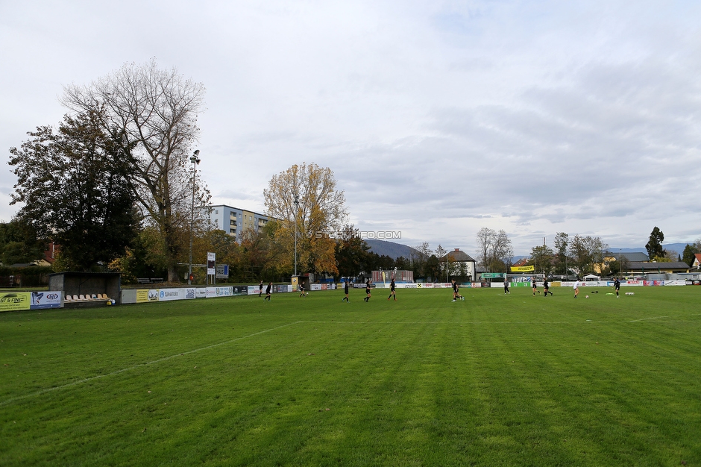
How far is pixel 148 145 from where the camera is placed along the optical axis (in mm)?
40408

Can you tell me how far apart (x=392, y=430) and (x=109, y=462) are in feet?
10.9

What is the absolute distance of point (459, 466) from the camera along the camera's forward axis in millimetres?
4381

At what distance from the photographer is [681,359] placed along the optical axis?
955 centimetres

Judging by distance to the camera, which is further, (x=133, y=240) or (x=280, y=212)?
(x=280, y=212)

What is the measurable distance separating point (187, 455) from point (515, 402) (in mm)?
4812

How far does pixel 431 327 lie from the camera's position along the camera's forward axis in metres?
16.2

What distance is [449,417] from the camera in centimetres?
586

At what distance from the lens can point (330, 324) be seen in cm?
1771

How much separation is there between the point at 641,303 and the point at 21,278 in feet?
197

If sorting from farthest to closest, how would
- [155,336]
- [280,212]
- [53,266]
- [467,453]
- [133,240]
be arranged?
1. [280,212]
2. [53,266]
3. [133,240]
4. [155,336]
5. [467,453]

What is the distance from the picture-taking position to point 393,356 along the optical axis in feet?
33.3

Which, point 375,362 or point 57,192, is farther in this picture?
point 57,192

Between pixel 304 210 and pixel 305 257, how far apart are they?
6.99m

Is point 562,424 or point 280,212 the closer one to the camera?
point 562,424

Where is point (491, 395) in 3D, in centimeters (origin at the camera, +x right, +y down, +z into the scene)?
(236, 271, 685)

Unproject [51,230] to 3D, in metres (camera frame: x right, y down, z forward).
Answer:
(-23.53, -0.18, 32.66)

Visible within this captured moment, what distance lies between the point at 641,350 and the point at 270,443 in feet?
33.9

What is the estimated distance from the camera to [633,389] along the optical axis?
281 inches

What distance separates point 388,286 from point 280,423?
68.0 meters

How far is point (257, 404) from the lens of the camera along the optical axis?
6502 mm

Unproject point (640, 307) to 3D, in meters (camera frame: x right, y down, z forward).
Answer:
(16.75, 4.29, 23.61)

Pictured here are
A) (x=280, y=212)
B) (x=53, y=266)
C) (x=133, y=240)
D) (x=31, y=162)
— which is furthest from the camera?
(x=280, y=212)
